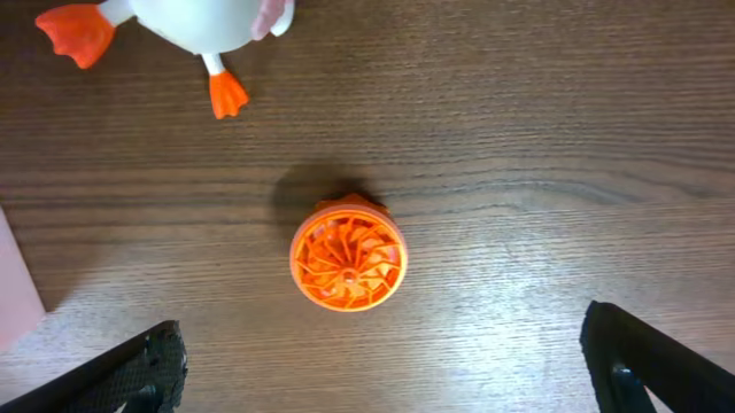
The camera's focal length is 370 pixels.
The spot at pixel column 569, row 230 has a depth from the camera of 7.6 in.
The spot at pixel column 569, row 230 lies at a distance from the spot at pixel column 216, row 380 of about 8.3 in.
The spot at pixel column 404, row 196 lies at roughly 7.2 in from the camera.
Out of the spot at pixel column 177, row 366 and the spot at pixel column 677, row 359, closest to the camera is the spot at pixel column 677, row 359.
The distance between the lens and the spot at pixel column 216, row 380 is 8.3 in.
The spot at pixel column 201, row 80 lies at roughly 6.4 in from the camera.
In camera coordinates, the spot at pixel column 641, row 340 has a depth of 2.8 in.
